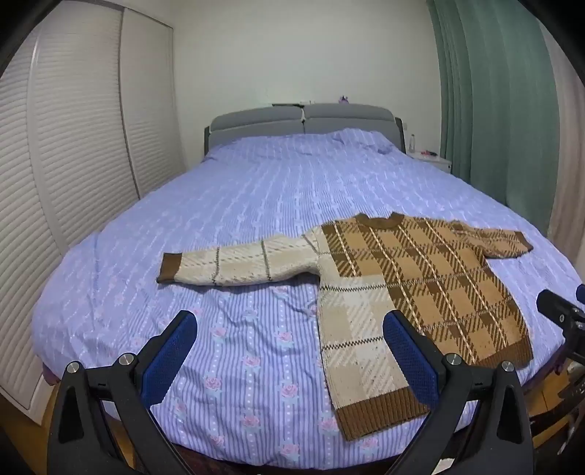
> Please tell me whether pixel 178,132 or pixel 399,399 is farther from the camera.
Pixel 178,132
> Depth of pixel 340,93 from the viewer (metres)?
1.834 meters
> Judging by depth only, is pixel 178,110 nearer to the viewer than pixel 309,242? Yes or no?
No
